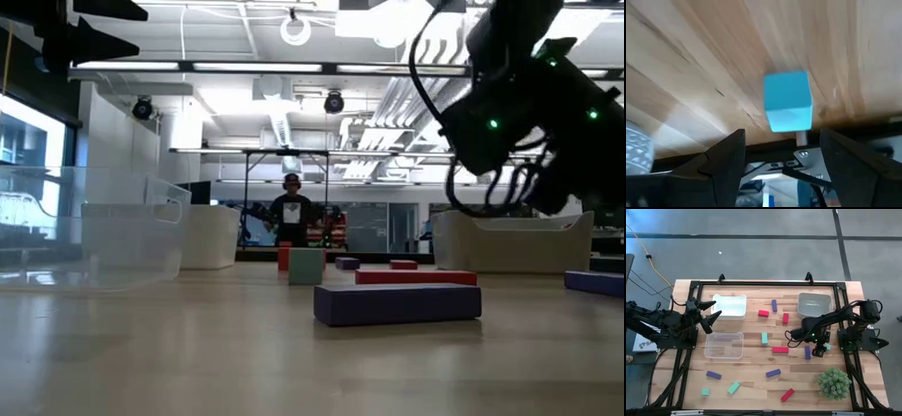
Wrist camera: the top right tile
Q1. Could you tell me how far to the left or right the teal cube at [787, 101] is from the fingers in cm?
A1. right 0.1

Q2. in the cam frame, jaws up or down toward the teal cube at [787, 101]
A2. up

